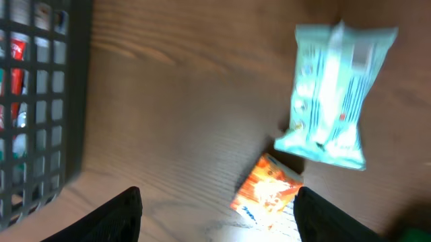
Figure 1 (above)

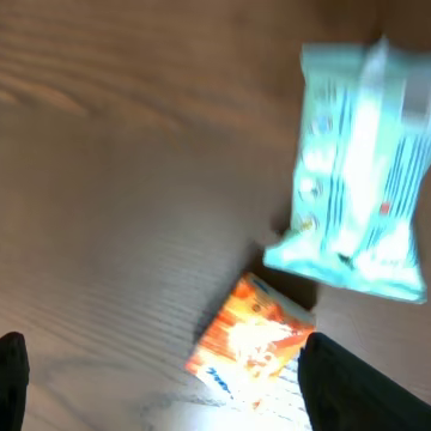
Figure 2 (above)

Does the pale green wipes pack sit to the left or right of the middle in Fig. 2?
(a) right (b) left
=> (a) right
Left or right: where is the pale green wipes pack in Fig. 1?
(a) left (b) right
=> (b) right
